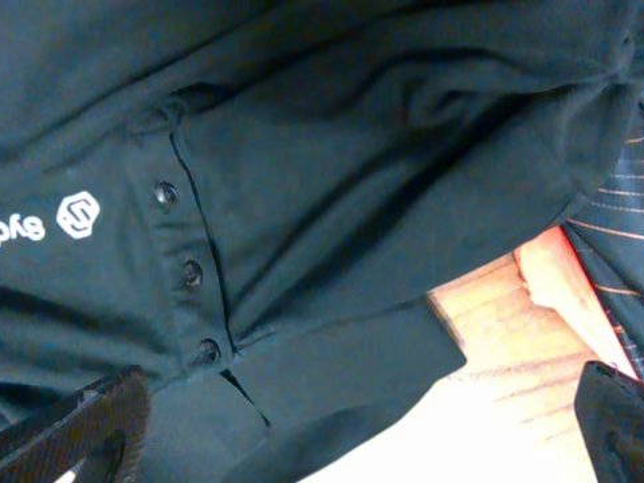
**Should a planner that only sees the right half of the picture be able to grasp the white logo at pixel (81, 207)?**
no

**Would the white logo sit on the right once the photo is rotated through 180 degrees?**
yes

